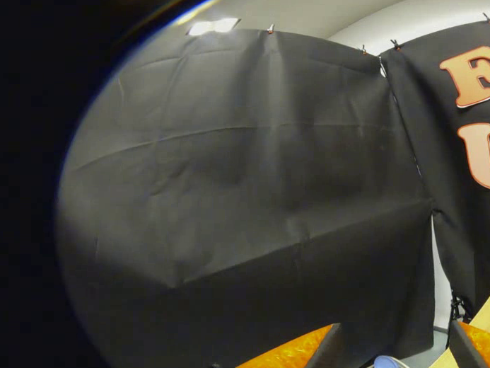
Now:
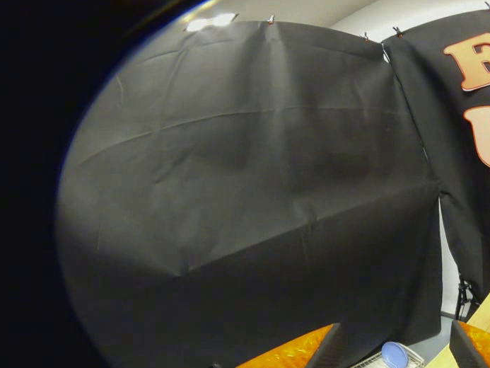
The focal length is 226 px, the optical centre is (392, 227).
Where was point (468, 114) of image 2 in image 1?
[462, 131]
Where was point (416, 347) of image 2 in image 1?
[408, 360]
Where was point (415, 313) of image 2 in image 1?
[407, 328]
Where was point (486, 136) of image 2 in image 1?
[479, 154]
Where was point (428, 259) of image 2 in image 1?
[420, 276]
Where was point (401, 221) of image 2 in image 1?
[394, 238]
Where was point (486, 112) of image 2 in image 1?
[479, 129]
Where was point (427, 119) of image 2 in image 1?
[421, 136]
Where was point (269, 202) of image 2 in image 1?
[263, 219]
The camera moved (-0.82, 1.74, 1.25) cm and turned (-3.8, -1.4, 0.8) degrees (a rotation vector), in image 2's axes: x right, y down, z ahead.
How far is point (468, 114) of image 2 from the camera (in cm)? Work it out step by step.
In image 1: (462, 131)
Lens distortion: too large to triangulate
Depth by eye ≈ 88.5 cm
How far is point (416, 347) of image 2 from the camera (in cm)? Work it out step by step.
In image 1: (408, 360)
Lens distortion: too large to triangulate
Depth by eye ≈ 133.5 cm
